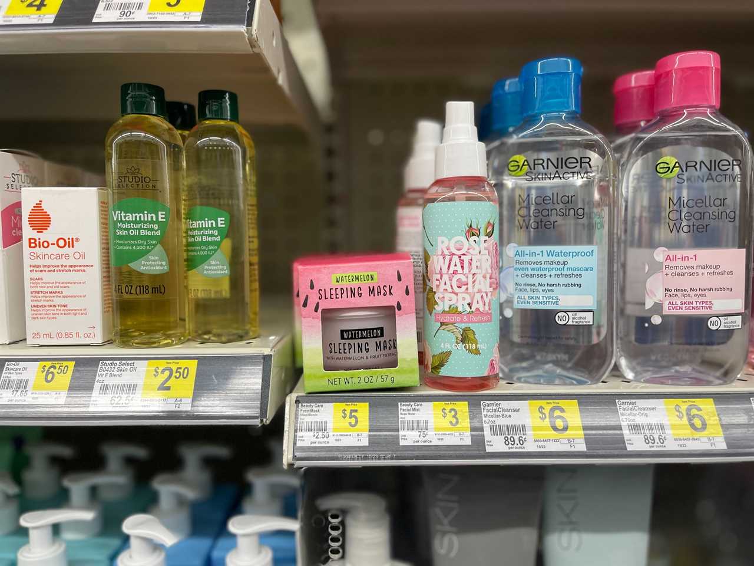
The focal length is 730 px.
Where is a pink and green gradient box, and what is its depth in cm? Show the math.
Location: (358, 323)
Endpoints: (353, 256), (361, 388)
Apparent span = sqrt((361 - 353)^2 + (388 - 256)^2) = 132 px
True span: about 6.4 cm
Distance = focal length * true span / apparent span = 730 * 6.4 / 132 = 35.4 cm
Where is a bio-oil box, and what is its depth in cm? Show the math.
Location: (67, 266)
Endpoints: (64, 187), (70, 342)
Apparent span = sqrt((70 - 64)^2 + (342 - 187)^2) = 155 px
True span: about 8.2 cm
Distance = focal length * true span / apparent span = 730 * 8.2 / 155 = 38.6 cm
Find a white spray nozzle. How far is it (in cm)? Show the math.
Location: (460, 144)
Endpoints: (458, 102), (460, 175)
Apparent span = sqrt((460 - 458)^2 + (175 - 102)^2) = 73 px
True span: about 3.7 cm
Distance = focal length * true span / apparent span = 730 * 3.7 / 73 = 37.0 cm
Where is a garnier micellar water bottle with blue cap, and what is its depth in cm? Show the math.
Location: (557, 236)
Endpoints: (555, 57), (557, 383)
Apparent span = sqrt((557 - 555)^2 + (383 - 57)^2) = 326 px
True span: about 17.3 cm
Distance = focal length * true span / apparent span = 730 * 17.3 / 326 = 38.7 cm
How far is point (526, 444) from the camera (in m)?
0.348
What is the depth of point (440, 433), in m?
0.350
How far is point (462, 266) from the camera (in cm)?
36.0
